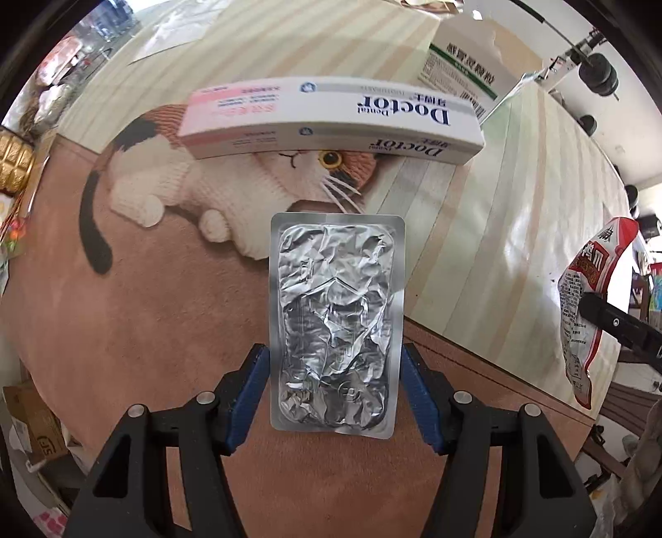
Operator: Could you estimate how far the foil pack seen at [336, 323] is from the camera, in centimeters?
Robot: Maybe 15.9 centimeters.
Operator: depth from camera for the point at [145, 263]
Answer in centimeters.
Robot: About 18.5 centimeters from the camera.
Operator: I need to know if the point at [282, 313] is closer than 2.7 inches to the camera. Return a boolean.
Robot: false
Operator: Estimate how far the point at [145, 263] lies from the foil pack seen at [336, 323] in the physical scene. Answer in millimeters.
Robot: They're about 182 millimeters apart.
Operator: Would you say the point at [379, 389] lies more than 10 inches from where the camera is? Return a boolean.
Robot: false
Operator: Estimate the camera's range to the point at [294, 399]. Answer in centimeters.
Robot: Around 15.2 centimeters.
